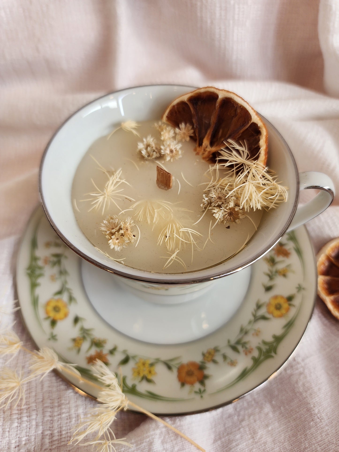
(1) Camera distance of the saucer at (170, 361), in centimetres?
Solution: The saucer at (170, 361) sits about 22 cm away.
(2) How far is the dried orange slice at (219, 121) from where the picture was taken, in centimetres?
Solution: It's 23 cm away.
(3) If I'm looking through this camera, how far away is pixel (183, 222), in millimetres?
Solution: It's roughly 209 mm from the lens.
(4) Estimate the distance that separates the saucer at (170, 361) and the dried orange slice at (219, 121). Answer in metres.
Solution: Looks like 0.10 m.
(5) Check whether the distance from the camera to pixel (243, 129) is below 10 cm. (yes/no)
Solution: no
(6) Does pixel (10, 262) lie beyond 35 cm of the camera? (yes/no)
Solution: no
